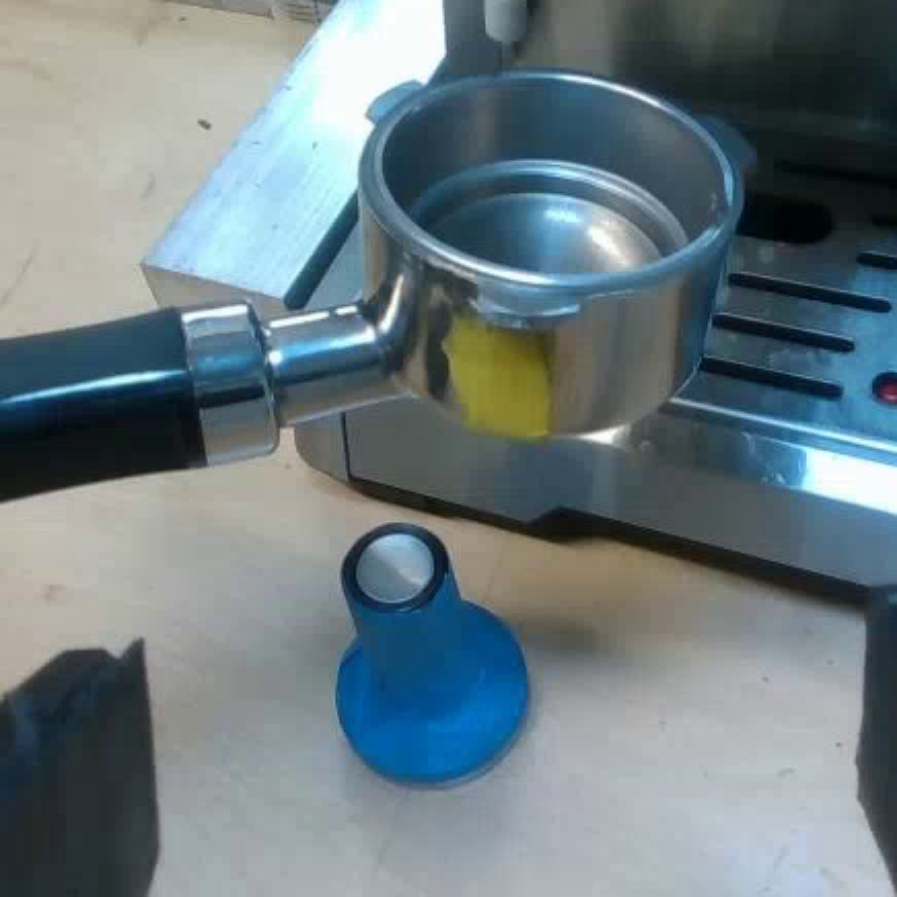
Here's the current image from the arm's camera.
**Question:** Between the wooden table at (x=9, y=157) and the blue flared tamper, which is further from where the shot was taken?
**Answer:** The wooden table.

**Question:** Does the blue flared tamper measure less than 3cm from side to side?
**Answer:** No.

